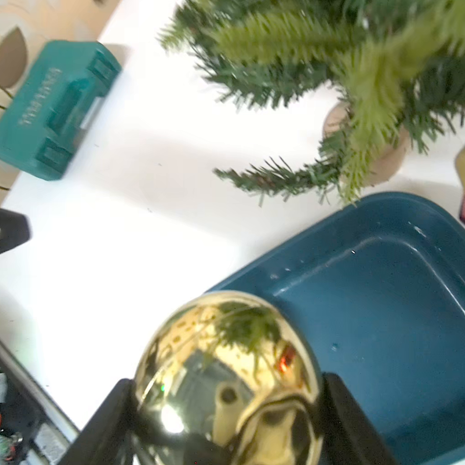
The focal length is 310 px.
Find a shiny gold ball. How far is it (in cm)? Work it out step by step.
Location: (228, 379)
Edges: (136, 396), (320, 396)
Apparent size = 320 - 136 = 184 px
Physical size ≈ 5.2 cm
Depth = focal length · physical size / apparent size = 310 · 5.2 / 184 = 8.8 cm
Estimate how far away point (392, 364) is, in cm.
26.3
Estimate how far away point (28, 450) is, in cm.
37.1
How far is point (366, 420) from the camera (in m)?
0.070
